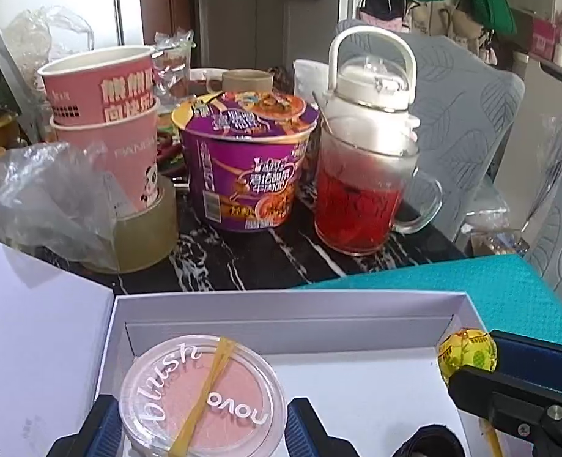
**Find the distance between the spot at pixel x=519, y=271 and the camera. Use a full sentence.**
The spot at pixel x=519, y=271 lies at roughly 33.4 centimeters from the camera.

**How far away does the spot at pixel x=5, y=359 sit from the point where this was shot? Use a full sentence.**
The image puts the spot at pixel x=5, y=359 at a depth of 11.5 centimeters.

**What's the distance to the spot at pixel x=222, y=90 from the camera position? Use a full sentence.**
The estimated depth of the spot at pixel x=222, y=90 from the camera is 62.7 centimeters.

